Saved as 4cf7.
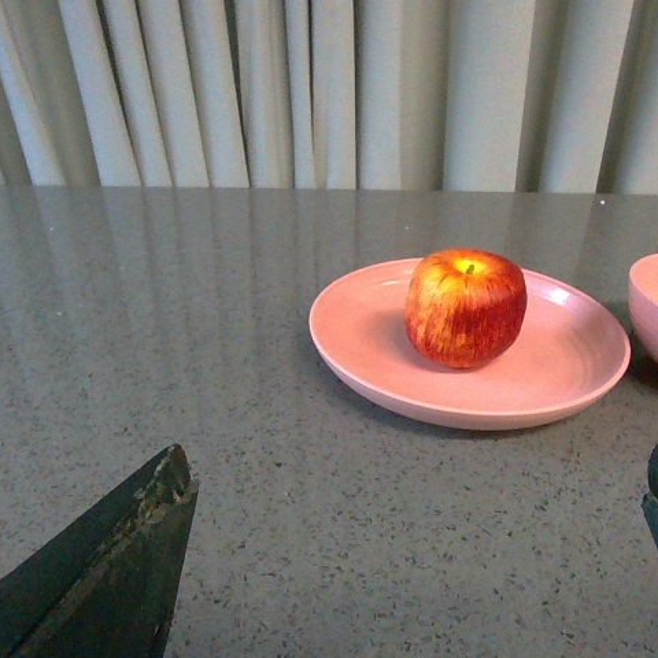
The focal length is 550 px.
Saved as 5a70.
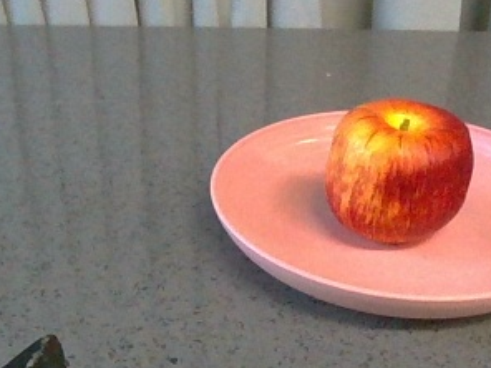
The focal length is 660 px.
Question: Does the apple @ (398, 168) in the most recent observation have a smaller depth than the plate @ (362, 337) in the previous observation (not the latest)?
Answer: Yep.

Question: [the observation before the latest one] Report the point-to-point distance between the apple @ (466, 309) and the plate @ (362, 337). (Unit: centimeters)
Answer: About 9 centimeters.

